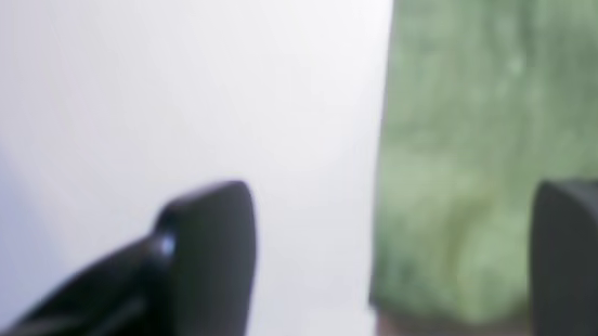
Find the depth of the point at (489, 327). Approximately 14.8 cm
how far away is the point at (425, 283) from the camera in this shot Approximately 15.3 cm
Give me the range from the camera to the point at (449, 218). Approximately 15.6 cm
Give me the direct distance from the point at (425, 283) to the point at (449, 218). Approximately 1.9 cm
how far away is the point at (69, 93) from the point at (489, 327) Approximately 15.0 cm
